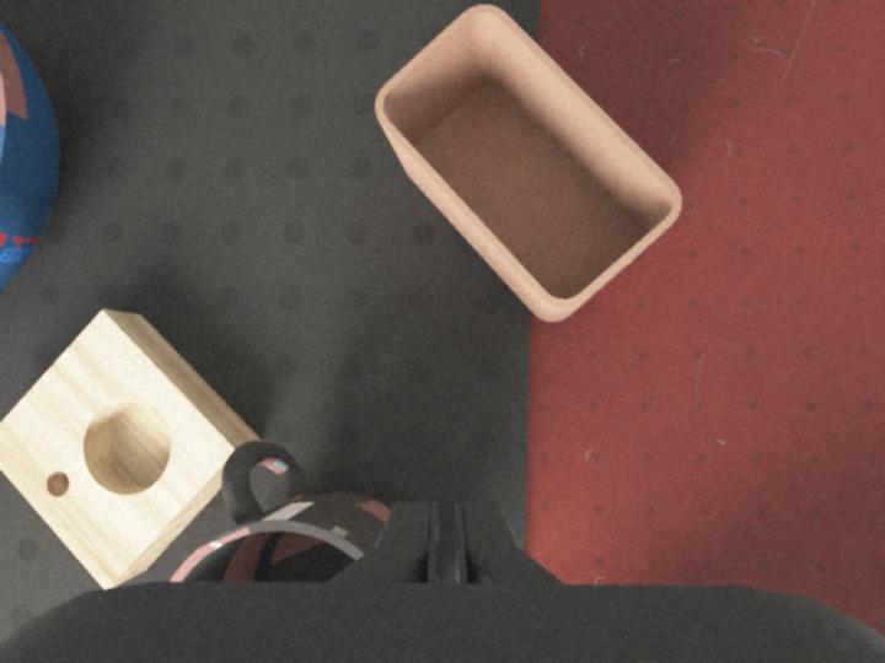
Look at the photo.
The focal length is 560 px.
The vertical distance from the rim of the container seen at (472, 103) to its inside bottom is 5.5 cm.
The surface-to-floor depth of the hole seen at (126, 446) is 1.9 cm.
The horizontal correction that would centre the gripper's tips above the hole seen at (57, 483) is 19.2 cm.
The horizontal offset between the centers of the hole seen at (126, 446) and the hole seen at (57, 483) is 3.8 cm.
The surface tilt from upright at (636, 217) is 1°.
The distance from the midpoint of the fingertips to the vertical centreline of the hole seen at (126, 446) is 15.8 cm.
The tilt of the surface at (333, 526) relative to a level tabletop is 90°.
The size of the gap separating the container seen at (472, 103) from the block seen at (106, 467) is 13.9 cm.
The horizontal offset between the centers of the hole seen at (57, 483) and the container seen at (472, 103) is 24.9 cm.
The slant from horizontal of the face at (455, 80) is 90°.
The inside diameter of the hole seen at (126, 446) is 4.4 cm.
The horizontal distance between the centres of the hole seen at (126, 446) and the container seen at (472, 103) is 21.2 cm.
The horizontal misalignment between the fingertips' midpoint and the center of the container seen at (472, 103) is 11.8 cm.
